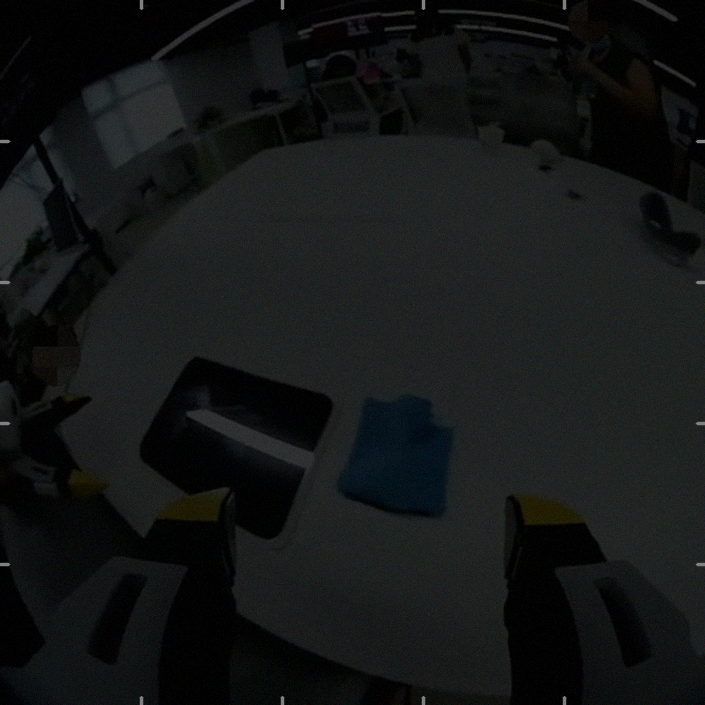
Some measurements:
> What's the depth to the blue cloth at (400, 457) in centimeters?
25
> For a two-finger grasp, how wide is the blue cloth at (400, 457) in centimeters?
9
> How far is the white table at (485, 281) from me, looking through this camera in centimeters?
38
